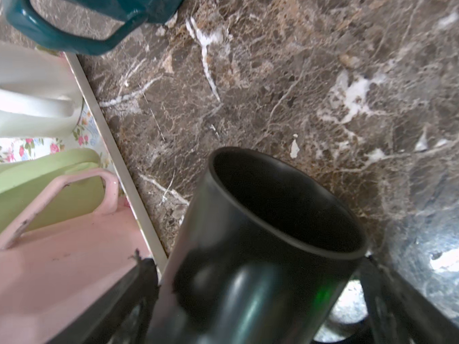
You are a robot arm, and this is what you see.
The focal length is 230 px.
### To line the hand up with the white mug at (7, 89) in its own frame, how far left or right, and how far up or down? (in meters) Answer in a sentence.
The gripper should go 0.209 meters left and 0.039 meters up.

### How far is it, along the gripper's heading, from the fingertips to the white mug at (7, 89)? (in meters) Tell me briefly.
Roughly 0.119 meters ahead of the tips.

